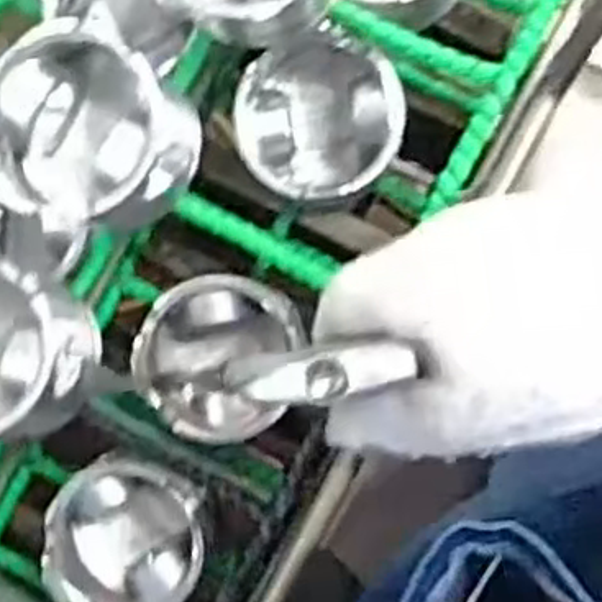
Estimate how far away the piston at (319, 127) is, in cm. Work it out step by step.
Endpoints: (319, 27), (319, 208)
Physical size ≈ 10.3 cm
Size in pixels = 208 − 27 = 181 px
Focal length ≈ 1070 px
Depth = focal length × physical size ÷ size in pixels = 1070 × 10.3 ÷ 181 = 60.9 cm
